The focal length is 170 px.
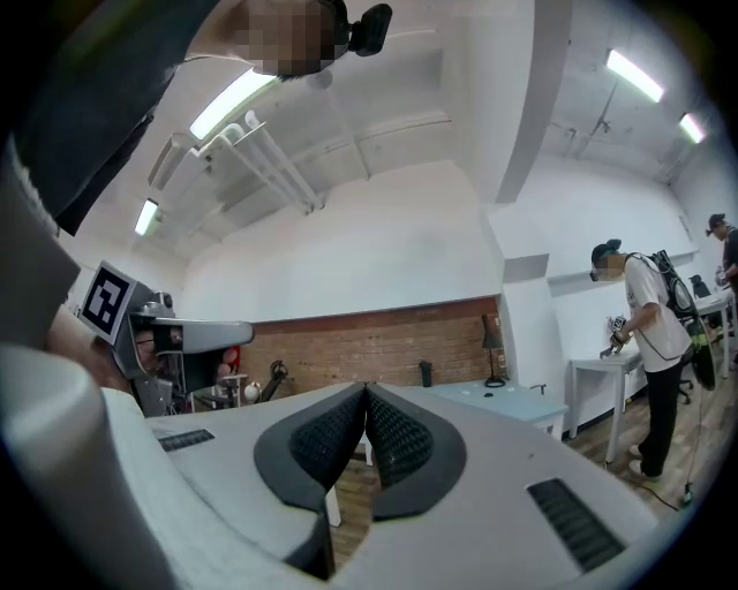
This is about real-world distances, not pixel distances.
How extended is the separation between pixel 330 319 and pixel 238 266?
5.688 feet

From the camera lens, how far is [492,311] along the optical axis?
128.5 centimetres

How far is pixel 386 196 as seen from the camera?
1.741m

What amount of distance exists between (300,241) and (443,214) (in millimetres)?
1560

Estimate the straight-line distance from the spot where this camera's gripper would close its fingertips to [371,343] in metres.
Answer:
1.447

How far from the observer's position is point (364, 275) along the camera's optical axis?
154.2 cm

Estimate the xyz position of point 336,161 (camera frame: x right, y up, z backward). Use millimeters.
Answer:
(-391, 1517, -1692)

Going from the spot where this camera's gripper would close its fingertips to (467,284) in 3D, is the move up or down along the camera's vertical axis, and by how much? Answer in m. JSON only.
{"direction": "up", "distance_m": 0.140}

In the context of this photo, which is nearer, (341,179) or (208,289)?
(341,179)

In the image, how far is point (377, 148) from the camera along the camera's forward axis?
1596 millimetres

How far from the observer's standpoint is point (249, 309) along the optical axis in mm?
1871

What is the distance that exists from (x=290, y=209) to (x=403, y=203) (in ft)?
5.090

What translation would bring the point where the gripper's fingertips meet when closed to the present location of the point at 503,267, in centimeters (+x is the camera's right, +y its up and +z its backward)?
(98.3, 25.3, -99.5)

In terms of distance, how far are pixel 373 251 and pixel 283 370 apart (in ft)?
4.637

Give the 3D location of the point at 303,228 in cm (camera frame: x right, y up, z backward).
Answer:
(-80.0, 79.7, -195.2)

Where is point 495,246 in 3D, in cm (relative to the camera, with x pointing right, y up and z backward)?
(95.2, 37.6, -114.8)

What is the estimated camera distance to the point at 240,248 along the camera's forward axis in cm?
228.6

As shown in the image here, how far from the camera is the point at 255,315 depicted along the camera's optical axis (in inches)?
71.48

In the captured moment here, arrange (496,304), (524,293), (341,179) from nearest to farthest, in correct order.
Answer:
1. (524,293)
2. (496,304)
3. (341,179)

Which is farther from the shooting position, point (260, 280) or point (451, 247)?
point (260, 280)

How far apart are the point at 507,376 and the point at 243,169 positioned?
11.002ft

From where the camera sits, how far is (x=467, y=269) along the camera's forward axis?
1306 millimetres

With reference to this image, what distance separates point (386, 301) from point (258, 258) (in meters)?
1.810

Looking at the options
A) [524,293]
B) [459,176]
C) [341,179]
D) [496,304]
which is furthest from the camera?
[341,179]

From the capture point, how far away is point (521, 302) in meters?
1.066

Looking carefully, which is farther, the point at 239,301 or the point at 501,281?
the point at 239,301

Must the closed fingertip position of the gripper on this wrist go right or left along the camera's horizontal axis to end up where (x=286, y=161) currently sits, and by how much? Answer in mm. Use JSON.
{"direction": "left", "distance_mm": 865}
